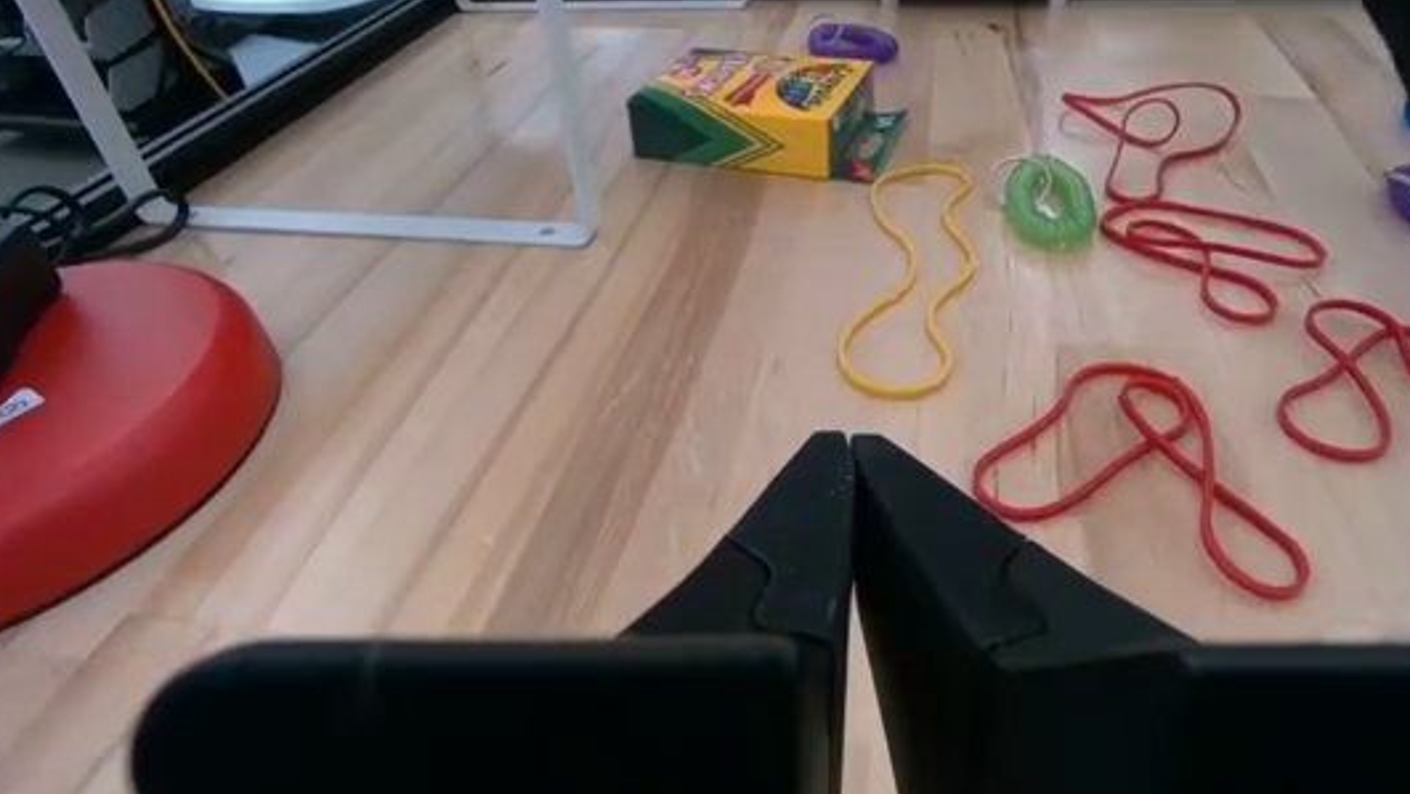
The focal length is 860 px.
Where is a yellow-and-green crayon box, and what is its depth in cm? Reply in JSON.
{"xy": [742, 110], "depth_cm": 37.2}
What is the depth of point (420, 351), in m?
0.292
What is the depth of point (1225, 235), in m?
0.320
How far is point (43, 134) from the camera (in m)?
2.617
